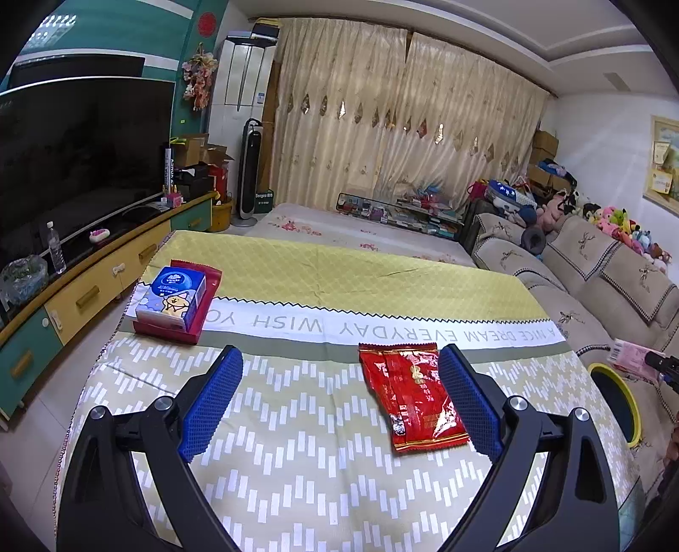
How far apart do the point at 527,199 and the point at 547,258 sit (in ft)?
1.95

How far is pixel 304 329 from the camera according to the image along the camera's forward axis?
0.24 metres

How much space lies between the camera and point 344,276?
1.067 ft

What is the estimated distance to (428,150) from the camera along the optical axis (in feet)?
7.69

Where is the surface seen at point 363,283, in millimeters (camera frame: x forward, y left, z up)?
(324, -33, -4)

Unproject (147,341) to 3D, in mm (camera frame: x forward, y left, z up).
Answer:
(182, 167, -54)

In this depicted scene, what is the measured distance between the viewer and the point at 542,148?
73.25 inches

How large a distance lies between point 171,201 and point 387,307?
66.18 inches

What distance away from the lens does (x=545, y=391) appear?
0.697ft

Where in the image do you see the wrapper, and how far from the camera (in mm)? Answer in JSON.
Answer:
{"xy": [412, 399], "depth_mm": 190}

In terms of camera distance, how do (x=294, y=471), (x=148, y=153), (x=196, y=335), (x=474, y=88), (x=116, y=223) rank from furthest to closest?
(x=474, y=88), (x=148, y=153), (x=116, y=223), (x=196, y=335), (x=294, y=471)

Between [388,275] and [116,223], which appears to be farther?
[116,223]

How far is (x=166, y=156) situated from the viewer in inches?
52.62

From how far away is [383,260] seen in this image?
14.20 inches

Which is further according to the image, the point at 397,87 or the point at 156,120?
the point at 397,87

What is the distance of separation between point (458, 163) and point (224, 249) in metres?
2.75

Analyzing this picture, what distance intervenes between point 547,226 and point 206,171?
2898mm

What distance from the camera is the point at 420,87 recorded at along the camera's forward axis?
1.99 metres
